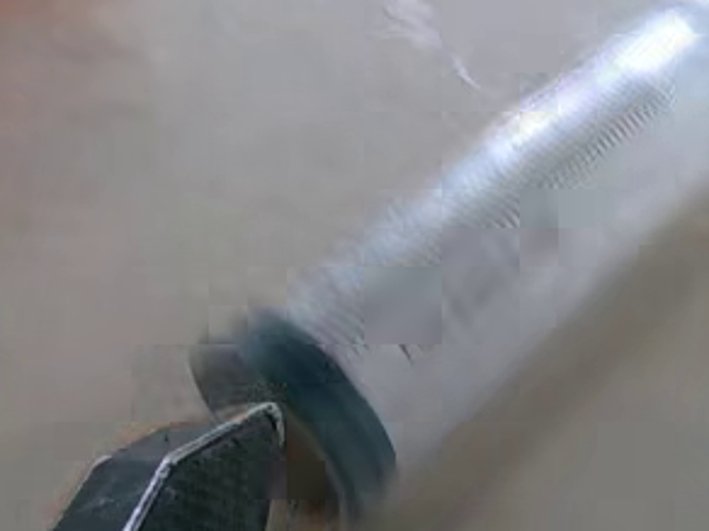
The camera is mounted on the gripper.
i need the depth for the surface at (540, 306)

Somewhere near 16.9 cm.

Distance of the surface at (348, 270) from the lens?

Roughly 16.5 cm.

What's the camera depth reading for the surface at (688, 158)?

It's about 19.4 cm away.

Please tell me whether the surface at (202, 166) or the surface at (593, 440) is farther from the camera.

The surface at (202, 166), I'd say.

